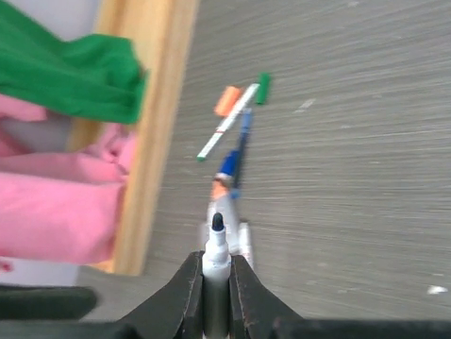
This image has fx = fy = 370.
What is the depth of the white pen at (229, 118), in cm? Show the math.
True size ≈ 12.8 cm
Edges: (198, 160), (257, 83)
Size in pixels = sqrt((257 - 198)^2 + (160 - 83)^2) = 97 px
Depth = focal length * true size / size in pixels = 370 * 12.8 / 97 = 48.8 cm
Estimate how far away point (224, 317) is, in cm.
12.1
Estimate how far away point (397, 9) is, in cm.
37.9
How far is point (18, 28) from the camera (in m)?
0.550
